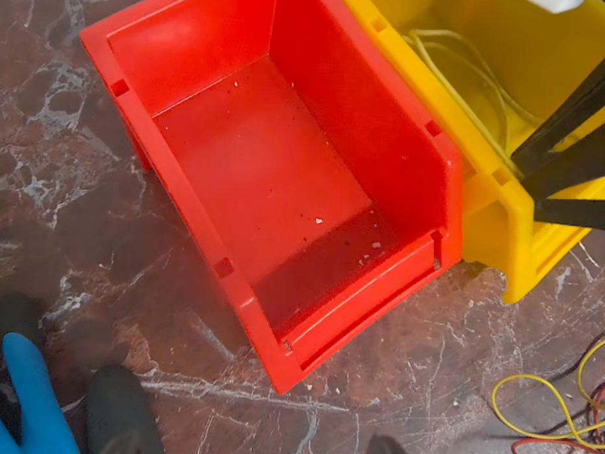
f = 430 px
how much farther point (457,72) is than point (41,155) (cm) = 7
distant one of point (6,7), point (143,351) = point (6,7)
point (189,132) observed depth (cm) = 26
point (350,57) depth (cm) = 22
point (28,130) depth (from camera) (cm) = 25
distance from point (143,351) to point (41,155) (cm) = 13
